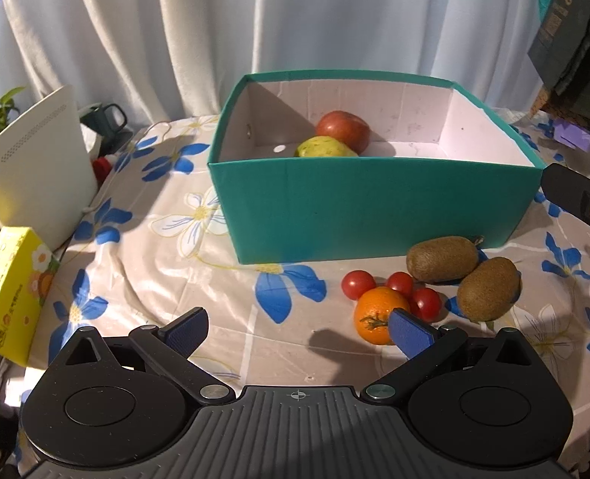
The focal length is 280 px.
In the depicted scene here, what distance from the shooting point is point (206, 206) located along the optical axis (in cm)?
30.0

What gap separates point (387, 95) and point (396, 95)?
0.012 metres

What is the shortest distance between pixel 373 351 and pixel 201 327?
0.133 m

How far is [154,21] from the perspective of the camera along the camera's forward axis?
321 millimetres

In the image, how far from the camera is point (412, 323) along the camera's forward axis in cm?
10.9

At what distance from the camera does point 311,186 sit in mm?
182

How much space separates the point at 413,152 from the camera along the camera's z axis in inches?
14.15

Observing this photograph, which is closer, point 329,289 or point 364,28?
point 329,289

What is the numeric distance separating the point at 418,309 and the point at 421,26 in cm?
47.8

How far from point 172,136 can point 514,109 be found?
2.456 feet

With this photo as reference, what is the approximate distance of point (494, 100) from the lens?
1.498ft

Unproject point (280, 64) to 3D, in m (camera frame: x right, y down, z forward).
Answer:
(-0.024, -0.288, 0.398)

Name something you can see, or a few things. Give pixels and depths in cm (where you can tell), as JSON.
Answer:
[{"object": "orange", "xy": [378, 315], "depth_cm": 17.7}, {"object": "red apple", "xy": [343, 129], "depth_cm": 30.5}, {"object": "dark mug", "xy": [105, 119], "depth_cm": 40.3}, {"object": "yellow-green fruit", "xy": [323, 148], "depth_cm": 26.6}, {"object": "teal box", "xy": [371, 204], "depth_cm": 19.5}, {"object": "yellow carton", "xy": [18, 290]}]

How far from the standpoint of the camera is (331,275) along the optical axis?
0.783ft

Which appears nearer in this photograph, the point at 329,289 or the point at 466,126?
the point at 329,289

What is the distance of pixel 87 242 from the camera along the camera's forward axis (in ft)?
0.912

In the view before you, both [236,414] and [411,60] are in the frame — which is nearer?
[236,414]

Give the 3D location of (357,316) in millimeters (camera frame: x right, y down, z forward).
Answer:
(43, 53, 187)
